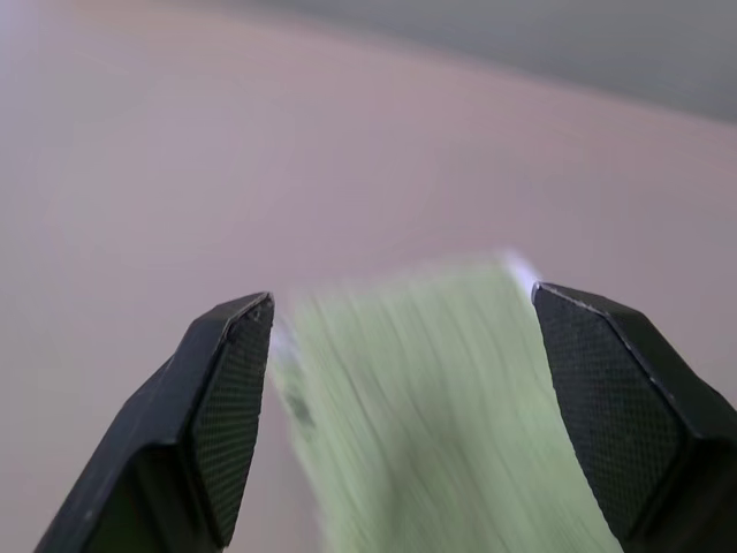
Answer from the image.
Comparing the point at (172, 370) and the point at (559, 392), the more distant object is the point at (559, 392).
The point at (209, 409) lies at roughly 0.063 metres from the camera.
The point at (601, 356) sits 0.074 metres from the camera.
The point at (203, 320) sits 0.075 metres from the camera.
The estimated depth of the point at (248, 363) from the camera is 0.081 metres.
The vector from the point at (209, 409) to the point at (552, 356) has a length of 0.068 metres.
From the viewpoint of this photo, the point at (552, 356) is 0.094 metres away.
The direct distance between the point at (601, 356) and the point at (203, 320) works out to 0.066 metres.
